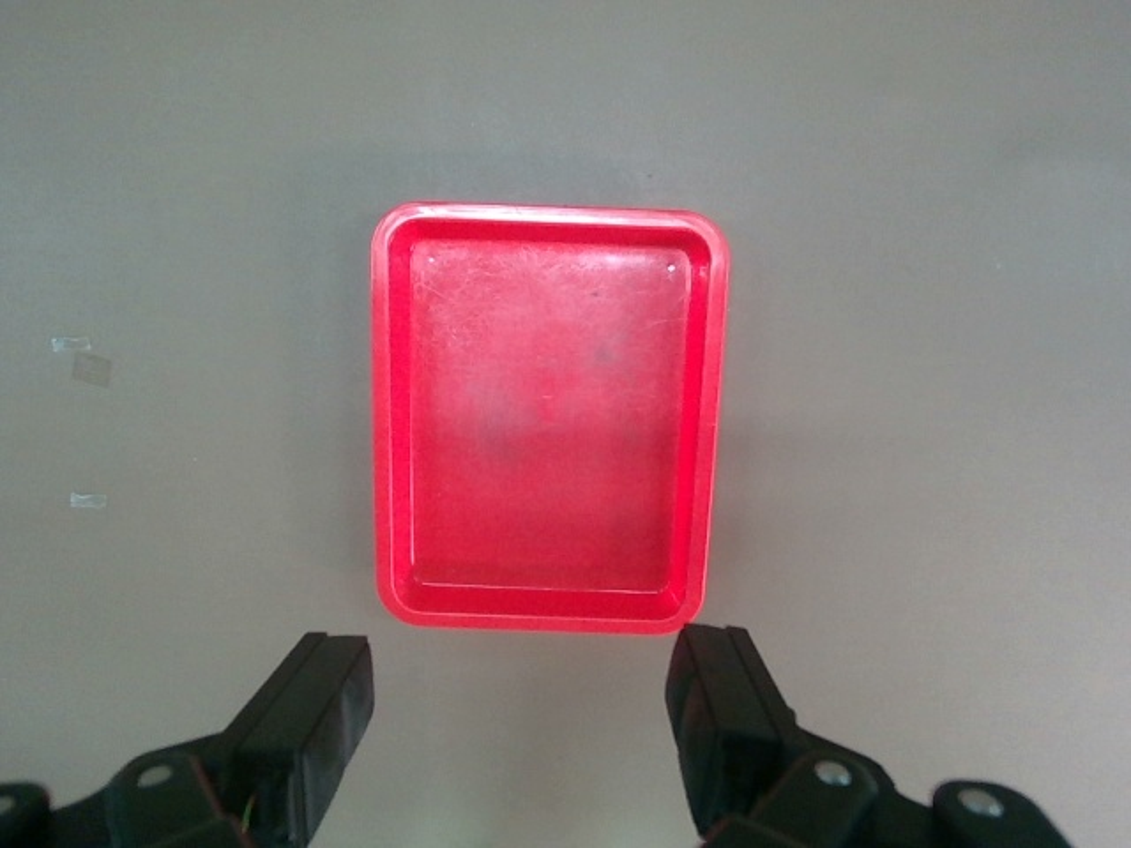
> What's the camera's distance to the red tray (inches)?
approximately 21.4 inches
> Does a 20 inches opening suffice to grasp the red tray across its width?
yes
